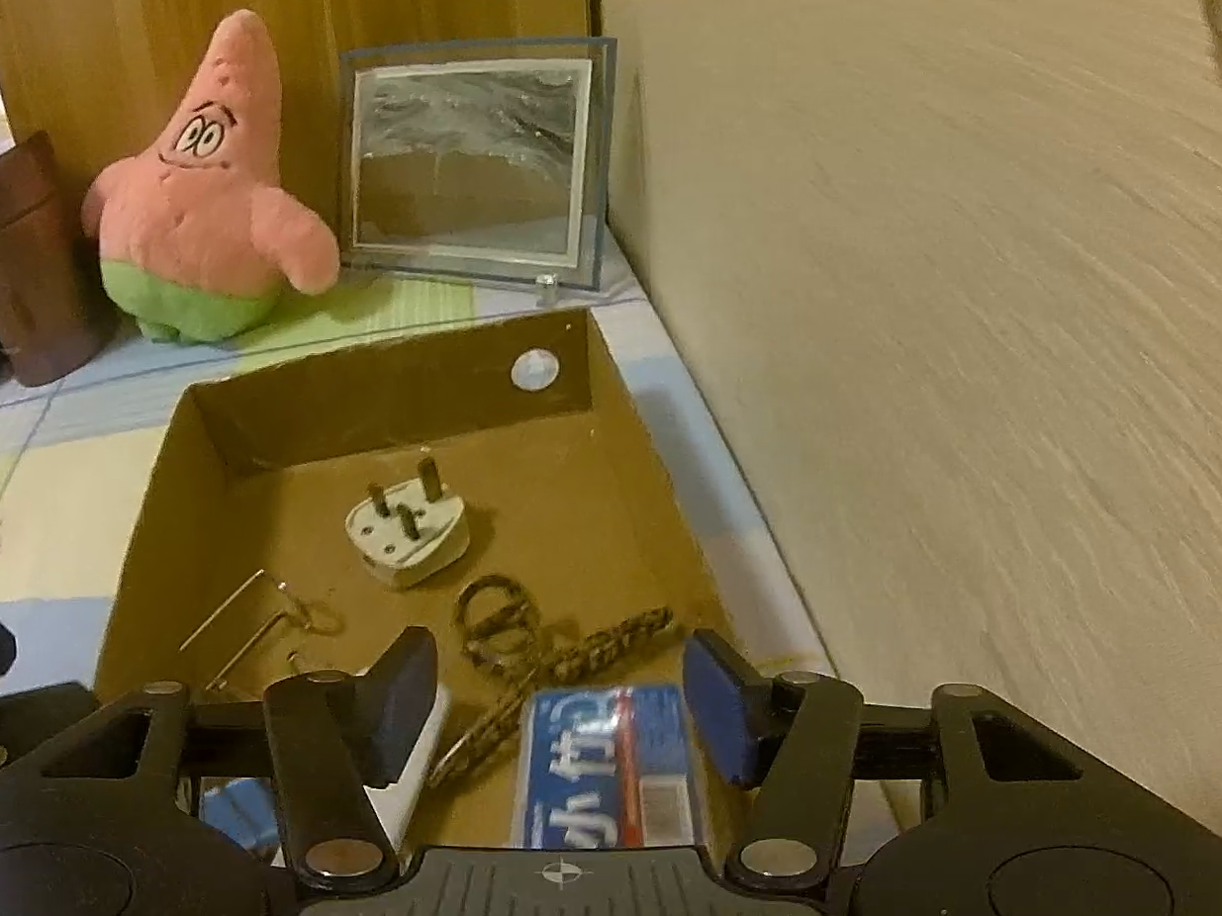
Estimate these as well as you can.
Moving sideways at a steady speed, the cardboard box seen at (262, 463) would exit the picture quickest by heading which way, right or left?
left
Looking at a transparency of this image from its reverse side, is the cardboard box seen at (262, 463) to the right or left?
right
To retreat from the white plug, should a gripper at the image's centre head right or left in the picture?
right
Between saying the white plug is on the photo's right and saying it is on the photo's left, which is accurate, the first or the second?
the second
